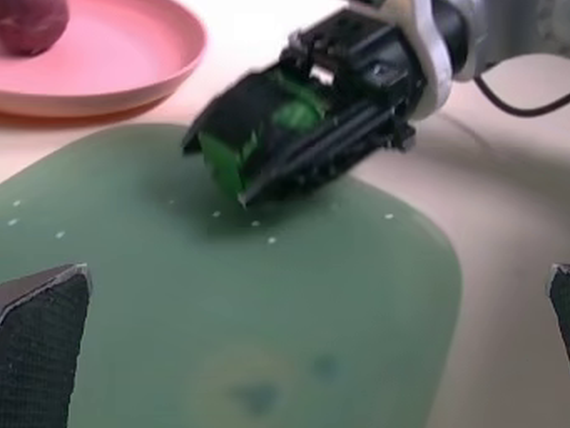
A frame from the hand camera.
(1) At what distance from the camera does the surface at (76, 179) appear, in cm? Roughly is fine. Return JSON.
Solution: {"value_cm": 31}
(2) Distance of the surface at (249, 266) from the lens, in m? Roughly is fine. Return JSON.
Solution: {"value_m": 0.28}
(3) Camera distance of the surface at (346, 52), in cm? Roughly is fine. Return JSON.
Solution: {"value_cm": 29}
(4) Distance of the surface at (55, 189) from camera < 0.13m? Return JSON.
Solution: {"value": false}
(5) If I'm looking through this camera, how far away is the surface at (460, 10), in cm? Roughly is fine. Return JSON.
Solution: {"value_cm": 31}
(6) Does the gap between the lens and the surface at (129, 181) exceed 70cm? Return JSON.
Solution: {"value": false}
